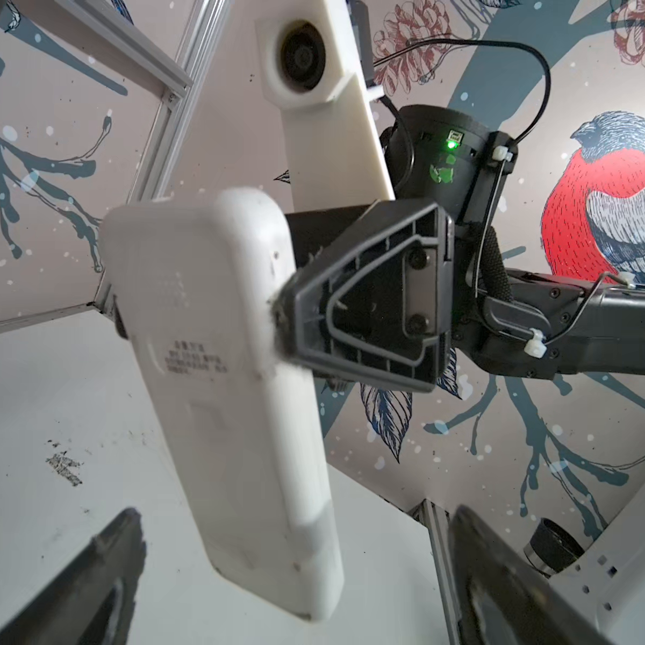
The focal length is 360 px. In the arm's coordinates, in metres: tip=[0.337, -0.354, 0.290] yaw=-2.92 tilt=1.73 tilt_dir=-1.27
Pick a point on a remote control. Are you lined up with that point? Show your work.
Remote control: pixel (220, 391)
Spot straight below the gripper: (289, 524)
Offset right in the picture ≈ -0.029 m
Offset up in the picture ≈ 0.008 m
Picture right, in the arm's axes = (cos(yaw), sin(yaw)) = (cos(-2.92), sin(-2.92)) = (-0.976, -0.220)
Picture up, in the arm's axes = (-sin(yaw), cos(yaw)) = (0.220, -0.976)
Move = offset right × picture right + offset up × picture up = -0.029 × (-0.976, -0.220) + 0.008 × (0.220, -0.976) = (0.030, -0.001) m
Goal = tip + move = (0.337, -0.354) + (0.030, -0.001) = (0.367, -0.355) m
Distance to move = √(0.030² + (-0.001)²) = 0.030 m
Lined up (within 0.02 m)? 0.030 ≥ 0.02, so no
